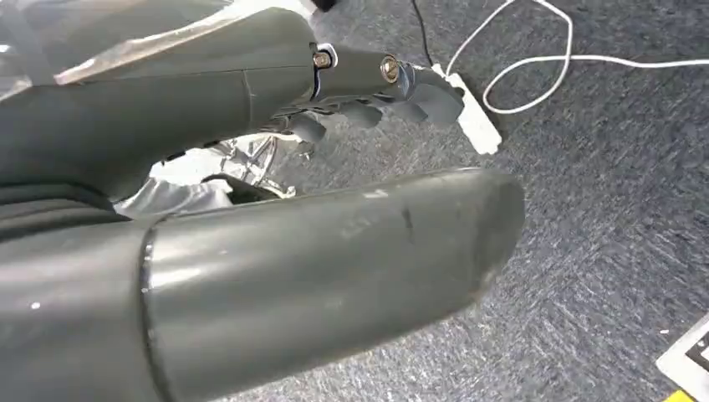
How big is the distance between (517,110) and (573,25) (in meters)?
0.186

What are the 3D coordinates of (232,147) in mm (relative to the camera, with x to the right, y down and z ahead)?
(-364, -156, 1010)

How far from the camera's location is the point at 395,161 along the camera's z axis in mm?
801

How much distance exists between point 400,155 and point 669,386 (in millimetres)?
569

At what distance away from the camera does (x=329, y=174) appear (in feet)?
2.980

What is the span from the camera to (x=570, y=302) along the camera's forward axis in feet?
1.698

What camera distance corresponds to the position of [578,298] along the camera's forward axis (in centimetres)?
51.3

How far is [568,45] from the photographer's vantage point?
0.650 metres

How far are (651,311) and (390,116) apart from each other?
1.986ft

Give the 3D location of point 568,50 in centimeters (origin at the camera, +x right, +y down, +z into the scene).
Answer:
(37.8, -27.8, 64.6)

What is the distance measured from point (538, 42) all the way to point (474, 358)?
0.592 meters

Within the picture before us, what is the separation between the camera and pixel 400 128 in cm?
82.2

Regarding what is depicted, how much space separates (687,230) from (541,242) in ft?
0.583

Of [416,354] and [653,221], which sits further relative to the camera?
[416,354]

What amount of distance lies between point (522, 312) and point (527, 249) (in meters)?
0.101

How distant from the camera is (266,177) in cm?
103.2

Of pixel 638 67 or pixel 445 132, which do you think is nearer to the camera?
pixel 638 67

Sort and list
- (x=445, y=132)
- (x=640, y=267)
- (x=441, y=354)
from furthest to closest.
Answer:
(x=445, y=132), (x=441, y=354), (x=640, y=267)

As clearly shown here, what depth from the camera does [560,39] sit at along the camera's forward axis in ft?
2.167

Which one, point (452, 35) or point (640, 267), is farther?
point (452, 35)

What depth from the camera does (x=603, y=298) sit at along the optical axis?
496mm

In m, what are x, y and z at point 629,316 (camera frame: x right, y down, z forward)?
(0.359, 0.152, 0.473)

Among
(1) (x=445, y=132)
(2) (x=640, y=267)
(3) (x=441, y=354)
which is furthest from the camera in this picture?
(1) (x=445, y=132)
